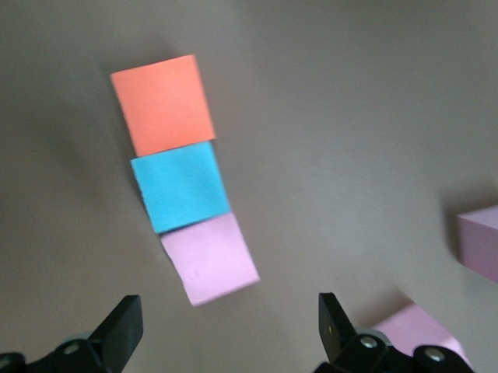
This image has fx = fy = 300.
Moving straight along its axis, the tool tip reaches the level of the pink block near x=478, y=225 after 13 cm.
To aim directly at the orange block near x=161, y=97, the end effector must shift, in its own camera frame, up.
Looking down the gripper's axis, the fingertips are behind the orange block near x=161, y=97 by 7 cm.
From the end effector fingertips to the blue block near x=180, y=183 it is 10 cm.
The alignment correction needed for the pink block near x=478, y=225 in the gripper frame is 24 cm to the right and 1 cm up.
In this image, the orange block near x=161, y=97 sits on the gripper's left.
